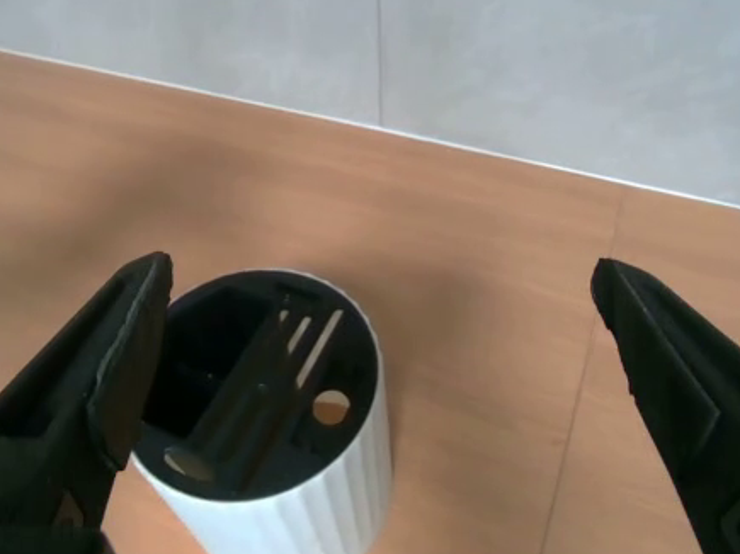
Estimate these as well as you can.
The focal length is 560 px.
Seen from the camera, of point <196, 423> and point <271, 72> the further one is point <271, 72>.
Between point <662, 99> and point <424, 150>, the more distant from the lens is point <424, 150>.
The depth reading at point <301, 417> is 11.7 in.
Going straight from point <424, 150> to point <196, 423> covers 20.6 in.
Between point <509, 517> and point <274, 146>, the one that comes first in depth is point <509, 517>.
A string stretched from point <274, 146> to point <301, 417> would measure 21.5 in.
